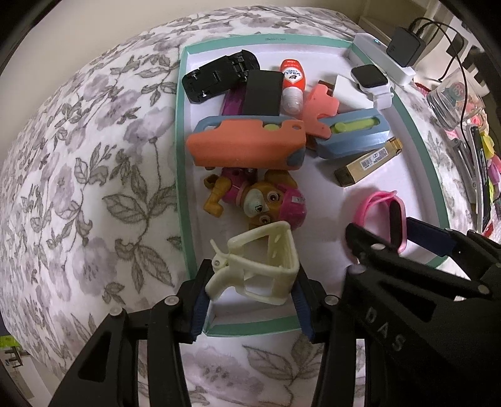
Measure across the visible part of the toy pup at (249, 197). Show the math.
Actual span ≈ 6.0 cm
Opposite edges: (208, 197), (304, 199)
Apparent span = sqrt((304 - 208)^2 + (199 - 197)^2) = 96 px
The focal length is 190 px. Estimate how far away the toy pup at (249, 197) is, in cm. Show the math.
Distance = focal length * actual span / apparent span = 190 * 6.0 / 96 = 11.9 cm
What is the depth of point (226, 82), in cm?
14.7
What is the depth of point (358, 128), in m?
0.12
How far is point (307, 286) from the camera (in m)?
0.08
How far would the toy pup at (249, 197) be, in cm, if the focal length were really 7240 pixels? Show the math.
Distance = focal length * actual span / apparent span = 7240 * 6.0 / 96 = 452.5 cm
